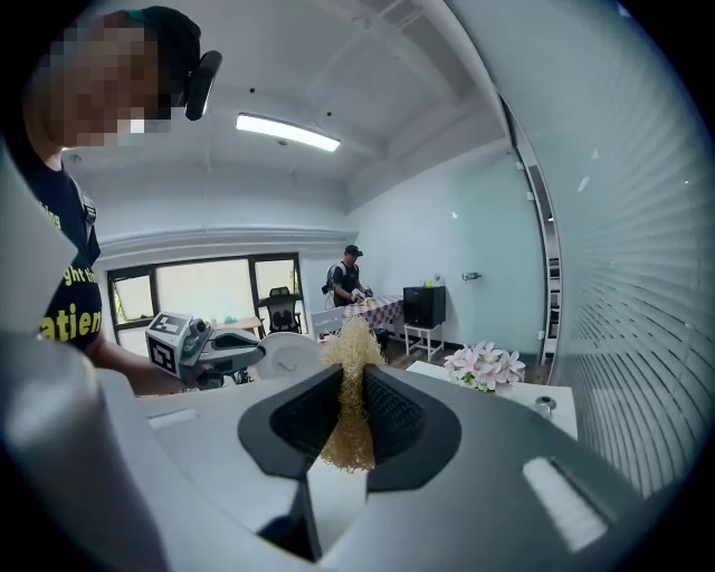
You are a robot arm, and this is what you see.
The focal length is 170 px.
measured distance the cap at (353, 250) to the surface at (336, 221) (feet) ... 4.9
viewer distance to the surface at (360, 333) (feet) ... 0.3
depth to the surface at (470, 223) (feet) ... 5.6
